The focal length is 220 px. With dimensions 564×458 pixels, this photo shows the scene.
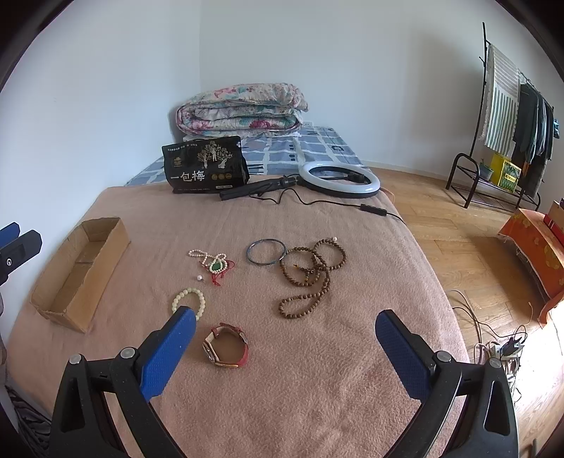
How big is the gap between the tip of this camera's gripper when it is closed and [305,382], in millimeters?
158

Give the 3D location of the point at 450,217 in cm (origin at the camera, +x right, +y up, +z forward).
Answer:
(109.7, 18.1, 111.6)

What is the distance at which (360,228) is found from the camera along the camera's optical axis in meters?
0.448

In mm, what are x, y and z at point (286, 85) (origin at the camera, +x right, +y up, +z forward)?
(13, 844, 926)

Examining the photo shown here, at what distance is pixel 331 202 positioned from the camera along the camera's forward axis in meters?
0.529

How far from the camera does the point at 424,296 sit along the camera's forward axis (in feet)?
1.006

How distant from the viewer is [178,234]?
42.9cm

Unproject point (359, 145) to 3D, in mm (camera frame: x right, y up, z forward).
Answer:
(608, 800, 1539)

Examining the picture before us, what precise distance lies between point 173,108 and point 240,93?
430 mm

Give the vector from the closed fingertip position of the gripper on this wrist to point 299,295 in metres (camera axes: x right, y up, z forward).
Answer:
(0.021, -0.036, 0.176)

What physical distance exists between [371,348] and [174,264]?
351 mm

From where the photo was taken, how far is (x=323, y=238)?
42.3 cm

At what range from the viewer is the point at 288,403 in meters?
0.200

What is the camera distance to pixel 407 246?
0.411 metres

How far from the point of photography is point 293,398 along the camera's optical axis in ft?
0.671

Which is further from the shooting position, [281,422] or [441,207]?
[441,207]

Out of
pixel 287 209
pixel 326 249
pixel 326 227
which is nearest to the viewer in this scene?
pixel 326 249

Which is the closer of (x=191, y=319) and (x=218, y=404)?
(x=191, y=319)

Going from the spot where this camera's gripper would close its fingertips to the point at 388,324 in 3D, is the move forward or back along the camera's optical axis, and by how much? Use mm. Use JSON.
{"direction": "back", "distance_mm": 39}

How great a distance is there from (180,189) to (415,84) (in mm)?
1827

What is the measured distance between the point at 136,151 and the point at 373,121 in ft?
5.266

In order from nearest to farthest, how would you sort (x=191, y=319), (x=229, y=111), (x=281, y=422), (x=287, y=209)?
1. (x=191, y=319)
2. (x=281, y=422)
3. (x=287, y=209)
4. (x=229, y=111)

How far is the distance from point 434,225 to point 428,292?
0.972 m

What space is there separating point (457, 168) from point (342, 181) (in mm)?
1747

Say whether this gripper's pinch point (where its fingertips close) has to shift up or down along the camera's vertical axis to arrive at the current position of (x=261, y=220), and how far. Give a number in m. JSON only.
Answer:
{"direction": "up", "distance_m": 0.091}

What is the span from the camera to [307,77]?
1217 mm

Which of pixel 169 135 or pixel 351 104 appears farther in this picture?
pixel 351 104
